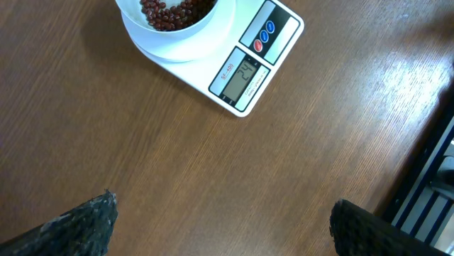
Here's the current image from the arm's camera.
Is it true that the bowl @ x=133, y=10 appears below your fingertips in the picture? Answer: No.
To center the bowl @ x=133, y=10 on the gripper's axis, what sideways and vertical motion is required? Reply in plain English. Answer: Slide 10.3 centimetres left and 7.8 centimetres up.
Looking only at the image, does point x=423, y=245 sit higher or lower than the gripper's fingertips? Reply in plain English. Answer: In the image, point x=423, y=245 appears lower than the gripper's fingertips.
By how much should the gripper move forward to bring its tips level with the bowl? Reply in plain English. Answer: Close to 21.0 centimetres.
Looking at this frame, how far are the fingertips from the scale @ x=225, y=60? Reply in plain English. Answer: It measures 23.3 centimetres.
